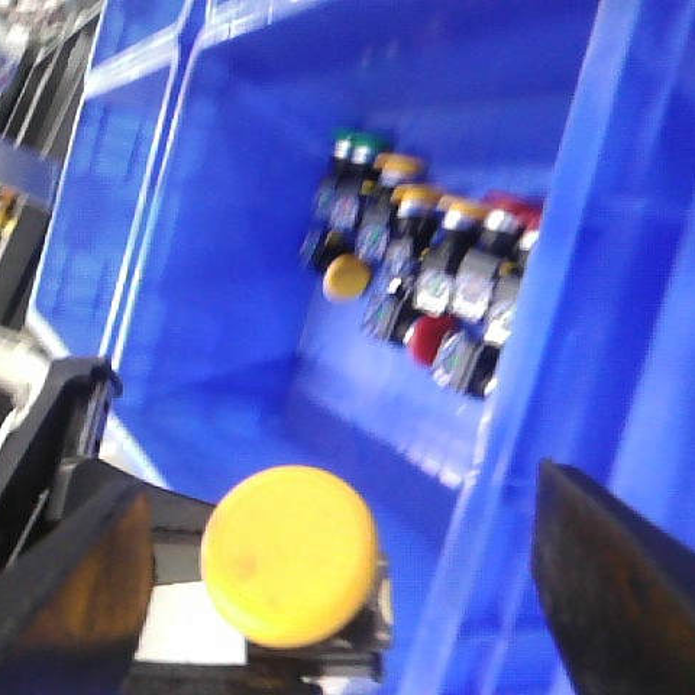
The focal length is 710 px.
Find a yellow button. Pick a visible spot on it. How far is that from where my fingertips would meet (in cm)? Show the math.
Where the fingertips would meet: at (341, 524), depth ~ 11.7 cm
Yellow button: at (291, 550), depth ~ 13.9 cm
Ahead = object depth - fingertip depth = 13.9 - 11.7 = 2.2 cm
Right of the fingertips ~ -1.0 cm
Down from the fingertips ~ 1.1 cm
Straight-line distance = sqrt(ahead**2 + right**2 + down**2) = sqrt(2.2**2 + (-1.0)**2 + 1.1**2) = 2.7 cm
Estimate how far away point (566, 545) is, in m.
0.102
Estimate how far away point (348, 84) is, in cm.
52.7
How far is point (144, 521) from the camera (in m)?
0.113
